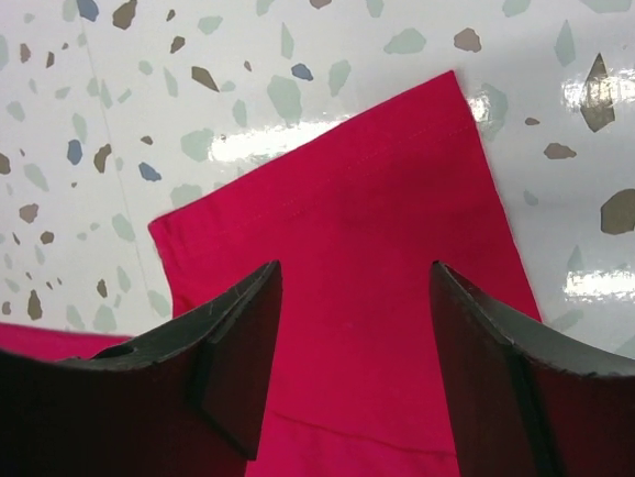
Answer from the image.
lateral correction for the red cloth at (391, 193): Right 1.6 cm.
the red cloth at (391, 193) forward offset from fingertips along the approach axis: 5.1 cm.
